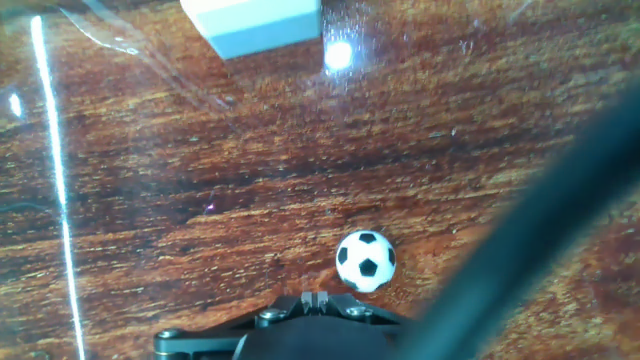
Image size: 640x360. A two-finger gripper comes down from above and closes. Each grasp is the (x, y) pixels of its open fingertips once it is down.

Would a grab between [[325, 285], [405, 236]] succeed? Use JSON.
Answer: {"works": true}

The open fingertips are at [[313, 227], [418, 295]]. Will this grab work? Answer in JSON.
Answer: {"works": true}

